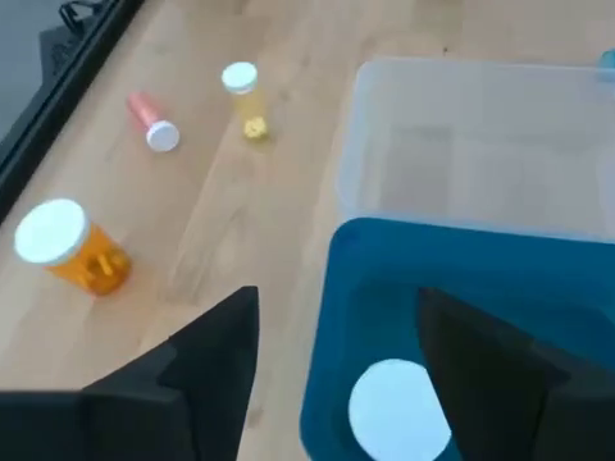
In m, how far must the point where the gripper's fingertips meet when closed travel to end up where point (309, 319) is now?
0.17

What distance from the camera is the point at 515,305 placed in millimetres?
264

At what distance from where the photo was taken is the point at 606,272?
226 mm

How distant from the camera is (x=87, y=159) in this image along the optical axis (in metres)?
0.36

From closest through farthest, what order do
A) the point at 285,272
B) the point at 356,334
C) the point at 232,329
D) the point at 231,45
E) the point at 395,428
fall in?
the point at 232,329 → the point at 395,428 → the point at 356,334 → the point at 285,272 → the point at 231,45

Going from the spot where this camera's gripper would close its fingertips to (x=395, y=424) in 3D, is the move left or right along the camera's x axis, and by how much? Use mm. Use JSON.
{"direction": "right", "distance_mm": 29}

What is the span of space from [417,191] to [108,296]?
0.24m

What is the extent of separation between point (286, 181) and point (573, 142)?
0.22 metres

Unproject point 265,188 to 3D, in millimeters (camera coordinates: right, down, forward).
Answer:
(-33, -33, 327)

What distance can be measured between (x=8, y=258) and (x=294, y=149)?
243 millimetres

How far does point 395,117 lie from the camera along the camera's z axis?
0.34 meters

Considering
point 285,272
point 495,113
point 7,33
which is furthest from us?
point 7,33

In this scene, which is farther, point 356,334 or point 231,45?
point 231,45

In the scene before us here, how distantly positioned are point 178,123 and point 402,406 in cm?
30.1

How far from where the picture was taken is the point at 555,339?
0.825 feet

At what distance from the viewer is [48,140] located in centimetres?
37.0

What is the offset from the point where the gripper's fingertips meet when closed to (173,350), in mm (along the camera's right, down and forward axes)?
(-31, 0, -39)

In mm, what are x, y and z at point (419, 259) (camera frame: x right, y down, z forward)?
(68, 18, 255)

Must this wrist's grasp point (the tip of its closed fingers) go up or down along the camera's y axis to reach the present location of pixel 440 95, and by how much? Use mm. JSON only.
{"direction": "up", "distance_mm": 121}

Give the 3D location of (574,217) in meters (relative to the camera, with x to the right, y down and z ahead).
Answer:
(0.186, -0.009, 0.289)

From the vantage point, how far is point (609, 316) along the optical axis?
254mm

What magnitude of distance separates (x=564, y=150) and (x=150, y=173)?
0.33 meters

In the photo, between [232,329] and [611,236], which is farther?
[611,236]

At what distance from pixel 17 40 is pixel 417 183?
7.582 feet

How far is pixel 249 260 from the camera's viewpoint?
29.9 cm

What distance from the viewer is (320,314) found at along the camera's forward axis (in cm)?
20.6

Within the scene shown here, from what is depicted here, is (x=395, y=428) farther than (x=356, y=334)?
No
